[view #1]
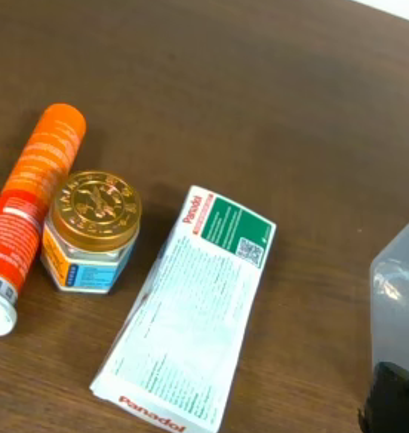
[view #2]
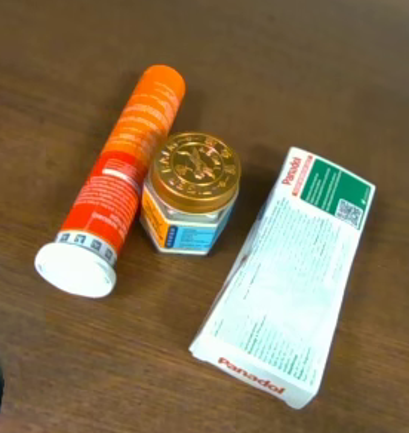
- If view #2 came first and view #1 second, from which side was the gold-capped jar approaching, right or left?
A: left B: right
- B
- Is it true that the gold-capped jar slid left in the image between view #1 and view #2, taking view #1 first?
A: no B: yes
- A
